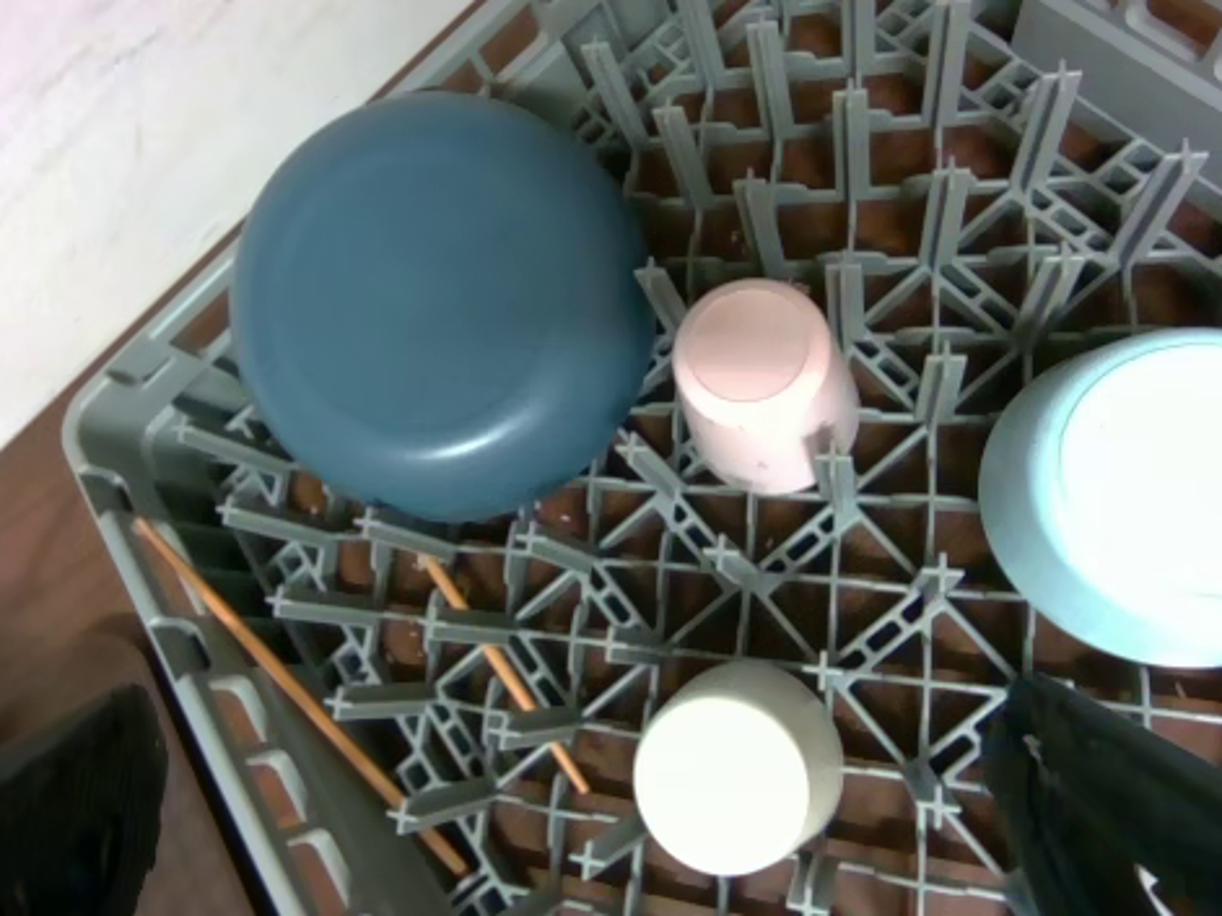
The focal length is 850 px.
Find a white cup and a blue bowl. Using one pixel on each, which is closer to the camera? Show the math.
White cup: at (740, 746), depth ≈ 27.3 cm
Blue bowl: at (442, 315), depth ≈ 35.1 cm
Compare the depths: 27.3 < 35.1
Closer: white cup
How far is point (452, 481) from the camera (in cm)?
35.8
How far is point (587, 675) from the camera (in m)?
0.391
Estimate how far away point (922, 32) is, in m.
0.402
